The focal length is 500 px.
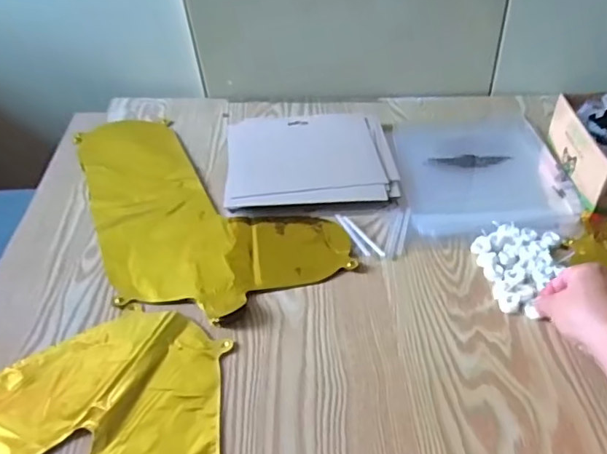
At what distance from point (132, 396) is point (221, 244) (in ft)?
0.65

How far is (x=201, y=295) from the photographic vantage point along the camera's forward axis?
52.4 centimetres

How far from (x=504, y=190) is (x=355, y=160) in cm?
20.1

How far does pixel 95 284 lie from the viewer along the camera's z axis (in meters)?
0.56

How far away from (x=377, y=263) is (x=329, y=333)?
10.7 cm

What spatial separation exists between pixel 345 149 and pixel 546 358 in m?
0.39

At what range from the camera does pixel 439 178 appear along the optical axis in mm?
663

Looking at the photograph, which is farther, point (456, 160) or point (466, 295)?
point (456, 160)

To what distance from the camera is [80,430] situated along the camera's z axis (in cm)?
42.1

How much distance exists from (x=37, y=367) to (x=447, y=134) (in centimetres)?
58.8

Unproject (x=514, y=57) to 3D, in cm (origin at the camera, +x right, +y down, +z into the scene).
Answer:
(43.2, -34.3, 101.9)

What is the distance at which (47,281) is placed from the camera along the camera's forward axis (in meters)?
0.57

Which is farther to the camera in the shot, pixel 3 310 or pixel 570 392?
pixel 3 310

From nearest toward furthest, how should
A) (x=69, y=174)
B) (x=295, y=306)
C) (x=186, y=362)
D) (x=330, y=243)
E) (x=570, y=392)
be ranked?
(x=570, y=392) < (x=186, y=362) < (x=295, y=306) < (x=330, y=243) < (x=69, y=174)

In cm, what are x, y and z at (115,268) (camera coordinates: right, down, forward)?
(-19.4, 4.8, 57.0)

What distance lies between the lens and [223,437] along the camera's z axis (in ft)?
1.33

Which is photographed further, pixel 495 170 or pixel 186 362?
pixel 495 170

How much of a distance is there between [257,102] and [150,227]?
1.000 feet

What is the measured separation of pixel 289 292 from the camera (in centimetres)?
52.8

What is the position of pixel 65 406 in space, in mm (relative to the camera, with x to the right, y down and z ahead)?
(-190, 149, 431)

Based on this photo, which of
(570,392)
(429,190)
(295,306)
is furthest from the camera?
(429,190)

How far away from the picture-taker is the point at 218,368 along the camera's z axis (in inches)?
18.06

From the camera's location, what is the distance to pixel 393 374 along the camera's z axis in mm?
437
